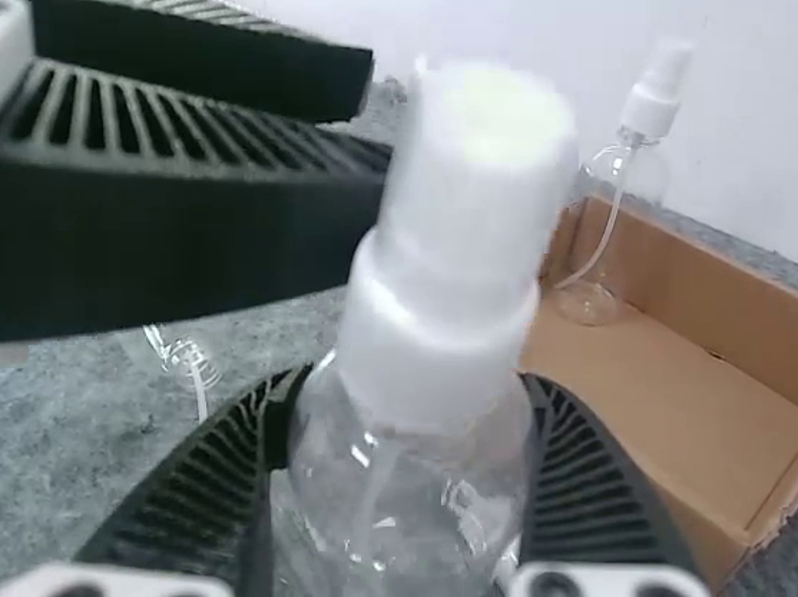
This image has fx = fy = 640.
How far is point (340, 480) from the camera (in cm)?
9.9
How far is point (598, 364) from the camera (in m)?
0.327
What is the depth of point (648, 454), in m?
0.282
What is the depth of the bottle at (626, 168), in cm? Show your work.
Real span ≈ 14.8 cm
Opposite edges: (577, 321), (669, 40)
Span in the image = √((669 − 577)² + (321 − 40)²) = 296 px
Distance from the camera = focal length × real span / span in the image = 640 × 14.8 / 296 = 32.0 cm
